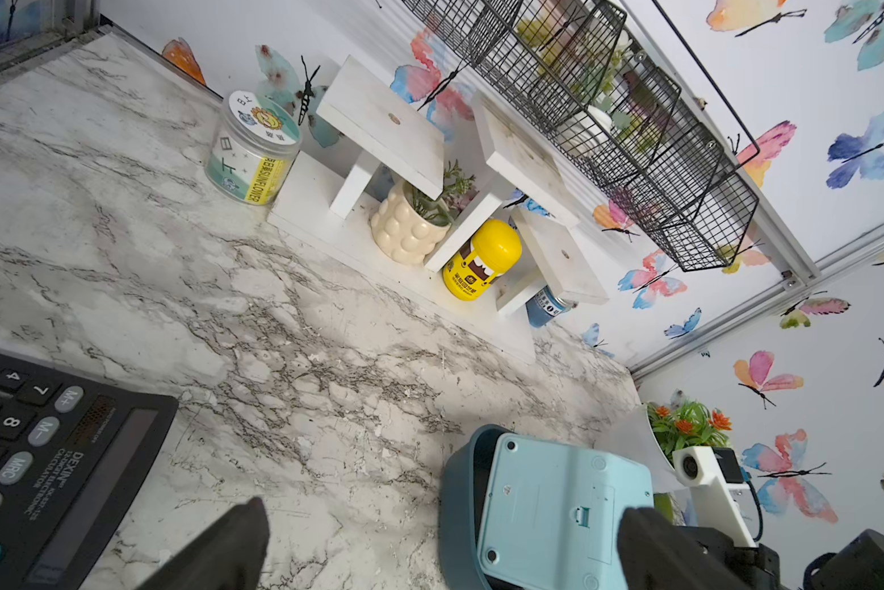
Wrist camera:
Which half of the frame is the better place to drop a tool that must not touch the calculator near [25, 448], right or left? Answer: right
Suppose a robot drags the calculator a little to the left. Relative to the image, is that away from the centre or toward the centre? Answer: away from the centre
